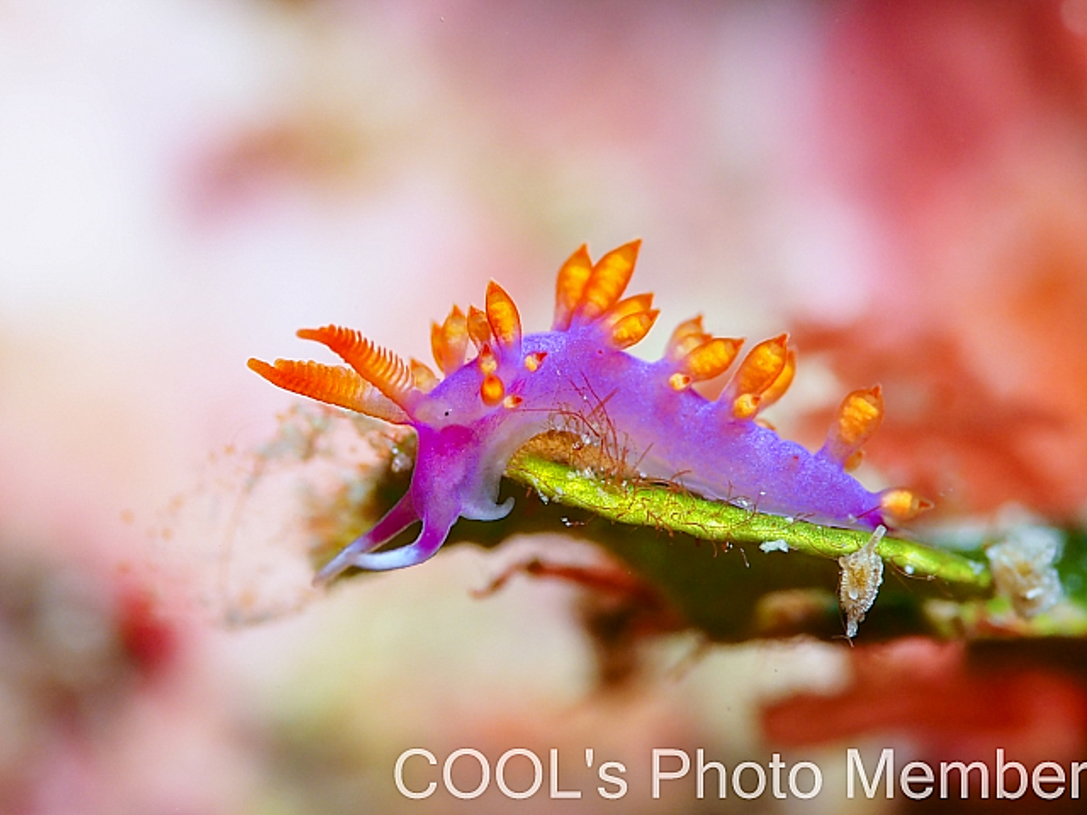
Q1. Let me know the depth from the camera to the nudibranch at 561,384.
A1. 0.023 m

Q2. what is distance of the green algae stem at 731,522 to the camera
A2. 0.023 m

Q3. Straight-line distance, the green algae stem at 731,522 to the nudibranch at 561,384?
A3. 0.005 m

